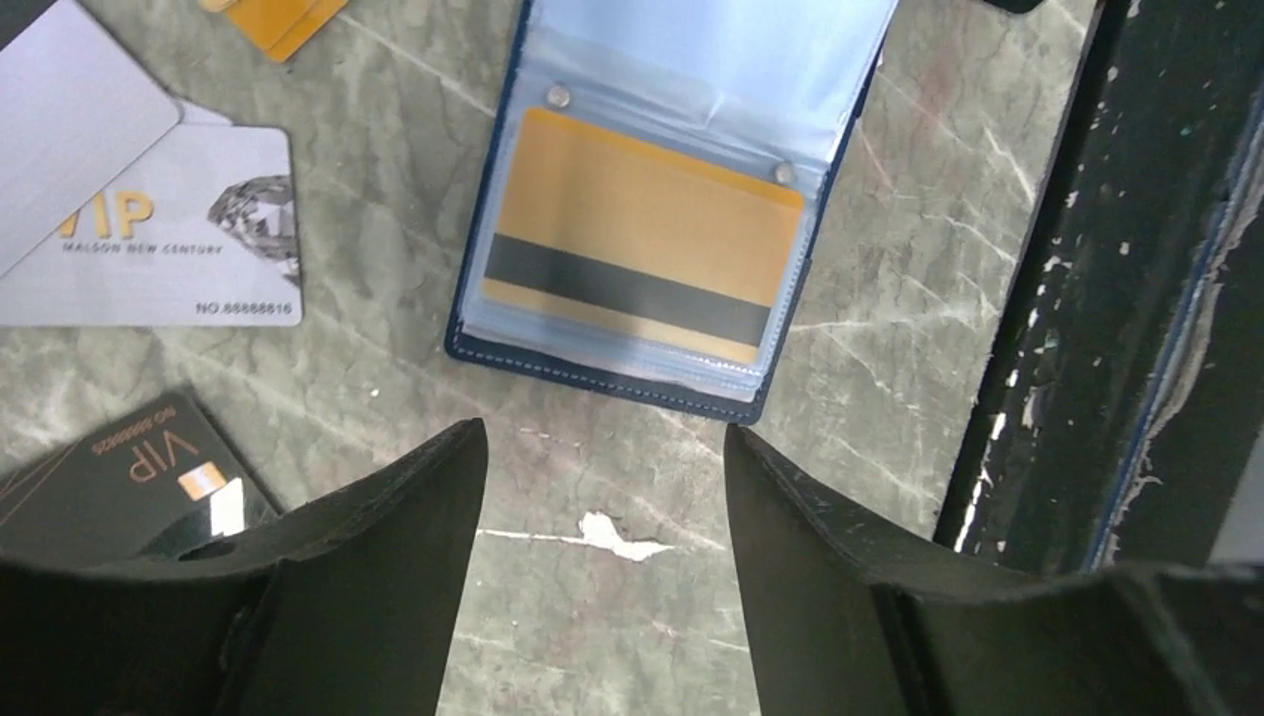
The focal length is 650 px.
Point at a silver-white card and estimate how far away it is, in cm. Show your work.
Pixel: (173, 254)
Edges: (151, 149), (151, 324)
Size in pixels = 324 - 149 = 175 px
Real size ≈ 4.7 cm
Depth = focal length × real size / size in pixels = 650 × 4.7 / 175 = 17.5 cm
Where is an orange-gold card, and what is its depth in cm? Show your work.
Pixel: (643, 242)
Edges: (503, 200), (782, 280)
Size in pixels = √((782 - 503)² + (280 - 200)²) = 290 px
Real size ≈ 8.6 cm
Depth = focal length × real size / size in pixels = 650 × 8.6 / 290 = 19.3 cm
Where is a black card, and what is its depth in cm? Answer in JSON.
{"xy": [142, 491], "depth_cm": 18.7}
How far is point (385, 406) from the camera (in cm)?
19.7
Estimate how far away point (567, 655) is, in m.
0.229
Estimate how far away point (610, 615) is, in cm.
22.8
